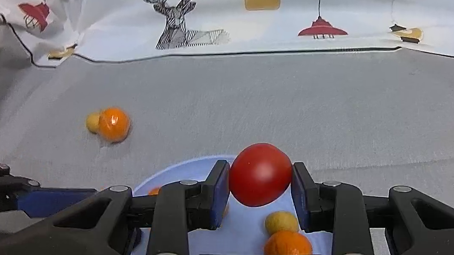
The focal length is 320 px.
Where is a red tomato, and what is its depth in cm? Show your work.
Position in the image: (260, 174)
Opposite edges: (238, 200), (280, 150)
Span in pixels = √((280 - 238)² + (200 - 150)²) = 65 px
True span ≈ 2.9 cm
Depth = focal length × true span / span in pixels = 320 × 2.9 / 65 = 14.3 cm
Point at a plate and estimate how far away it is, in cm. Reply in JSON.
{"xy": [241, 236], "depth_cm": 25.8}
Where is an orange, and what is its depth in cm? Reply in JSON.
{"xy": [284, 244], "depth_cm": 22.2}
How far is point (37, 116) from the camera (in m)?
0.378
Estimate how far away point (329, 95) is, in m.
0.395
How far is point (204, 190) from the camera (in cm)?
10.4
